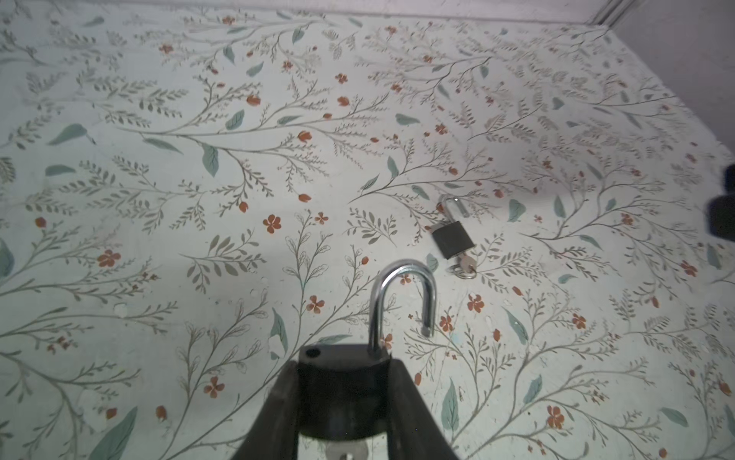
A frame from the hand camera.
Can you tell how much farther the camera is from the point at (396, 362) than from the point at (270, 441) (cm)? Leave out the unit.
=> 2.7
Has the point at (569, 143) got more than 16 centimeters of space between it and the camera?
=> yep
Depth estimate for the point at (262, 361), please. Answer in cm. Leave out the unit.
=> 19.0
Quick one: depth of the point at (479, 92) (cm)? Leave out the unit.
=> 37.0
